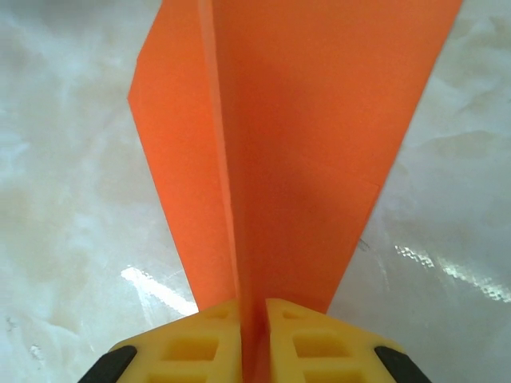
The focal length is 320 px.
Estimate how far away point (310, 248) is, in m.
0.098
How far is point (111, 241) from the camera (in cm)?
11.4
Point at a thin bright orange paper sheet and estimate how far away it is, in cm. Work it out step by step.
Pixel: (274, 107)
Edge pixels: (133, 85), (379, 190)
Span in the image = sqrt((379 - 133)^2 + (190 - 85)^2) = 267 px
True span ≈ 9.3 cm
Distance = focal length * true span / span in the image = 320 * 9.3 / 267 = 11.1 cm
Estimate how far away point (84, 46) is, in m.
0.120
